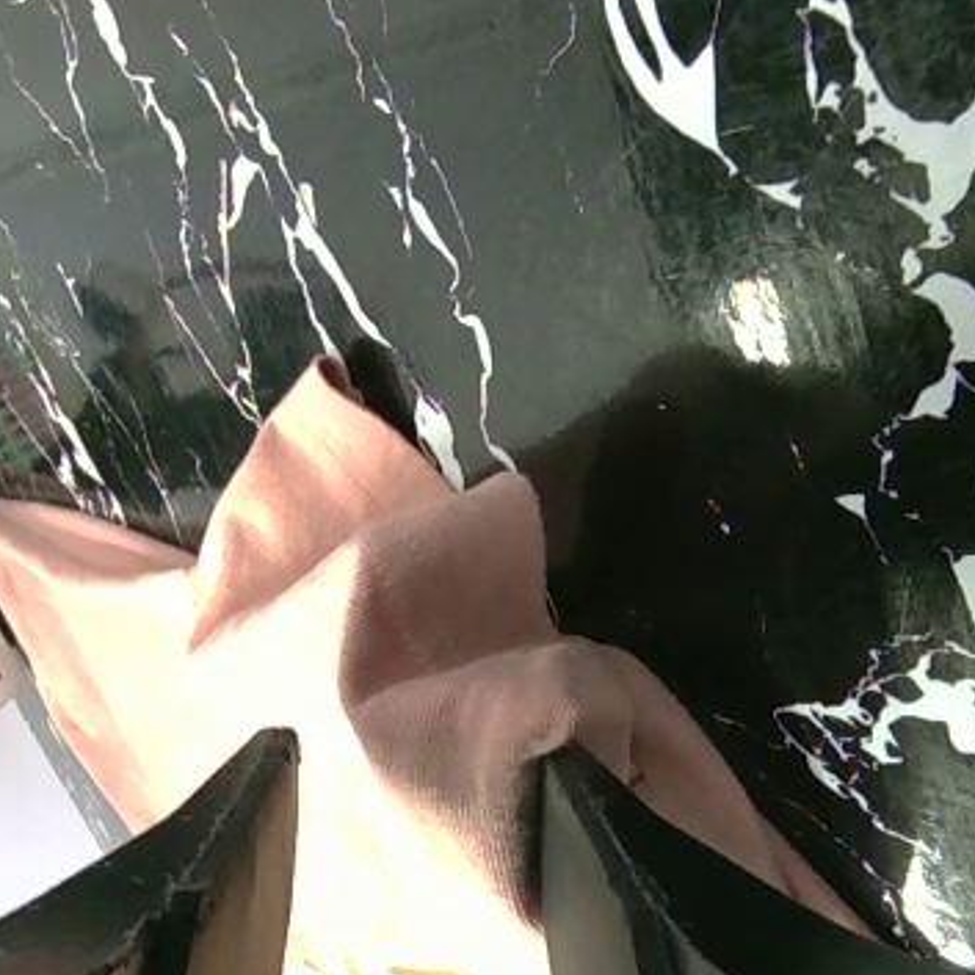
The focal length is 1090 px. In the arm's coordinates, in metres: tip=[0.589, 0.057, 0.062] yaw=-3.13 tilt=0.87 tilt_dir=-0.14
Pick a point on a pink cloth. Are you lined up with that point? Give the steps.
Pink cloth: at (363, 609)
Going straight down, the gripper lands at: (458, 709)
Error right in the image ≈ -0.027 m
Error up in the image ≈ -0.002 m
Image right, in the arm's axes = (cos(yaw), sin(yaw)) = (cos(-3.13), sin(-3.13)) = (-1.000, -0.012)
Image up, in the arm's axes = (-sin(yaw), cos(yaw)) = (0.012, -1.000)
Move = error right × image right + error up × image up = -0.027 × (-1.000, -0.012) + (-0.002) × (0.012, -1.000) = (0.027, 0.002) m
Target = tip + move = (0.589, 0.057) + (0.027, 0.002) = (0.616, 0.059) m
Length of the move = √(0.027² + 0.002²) = 0.027 m
Lined up (within 0.02 m)? 0.027 ≥ 0.02, so no
